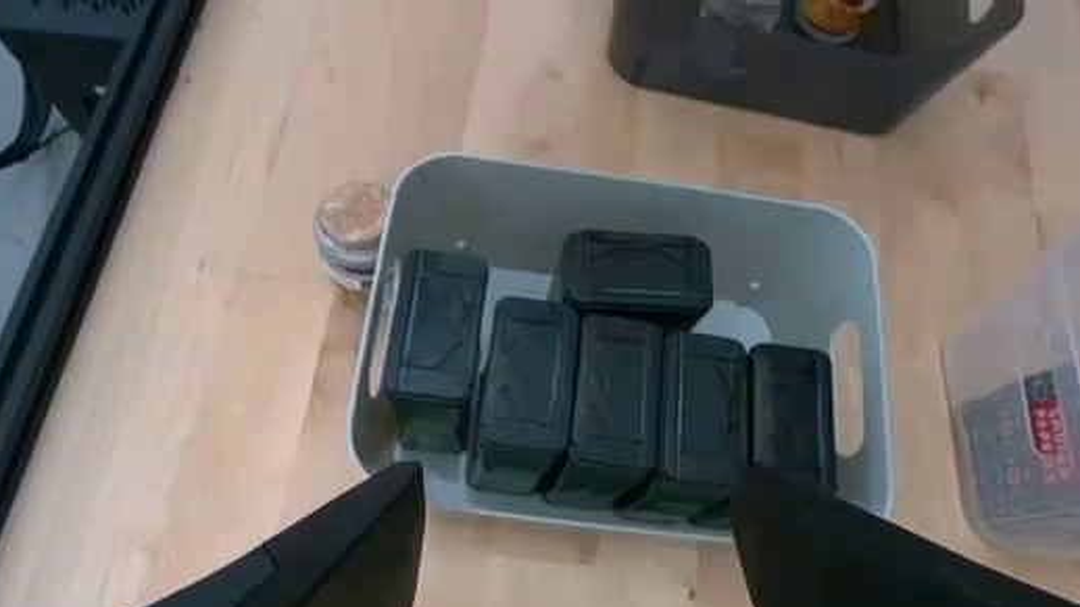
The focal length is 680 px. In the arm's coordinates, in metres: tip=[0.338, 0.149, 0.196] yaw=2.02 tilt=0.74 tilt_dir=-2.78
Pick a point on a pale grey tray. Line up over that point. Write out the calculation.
Pale grey tray: at (847, 261)
Spot straight below the gripper: (509, 596)
Gap right in the picture ≈ 0.135 m
Gap up in the picture ≈ 0.128 m
Picture right, in the arm's axes = (cos(yaw), sin(yaw)) = (cos(2.02), sin(2.02)) = (-0.434, 0.901)
Picture up, in the arm's axes = (-sin(yaw), cos(yaw)) = (-0.901, -0.434)
Move = gap right × picture right + gap up × picture up = 0.135 × (-0.434, 0.901) + 0.128 × (-0.901, -0.434) = (-0.174, 0.066) m
Target = tip + move = (0.338, 0.149) + (-0.174, 0.066) = (0.164, 0.215) m
Distance to move = √((-0.174)² + 0.066²) = 0.186 m
Lined up before moving (within 0.02 m)? 0.186 ≥ 0.02, so no
